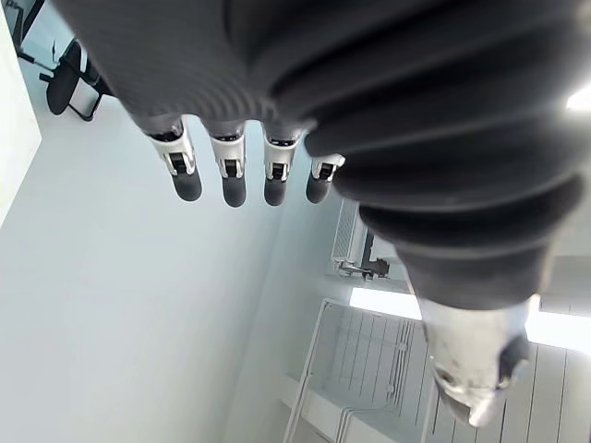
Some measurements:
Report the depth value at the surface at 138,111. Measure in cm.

8.4 centimetres

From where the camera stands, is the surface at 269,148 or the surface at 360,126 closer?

The surface at 360,126

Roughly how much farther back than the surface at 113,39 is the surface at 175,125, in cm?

3.6 centimetres

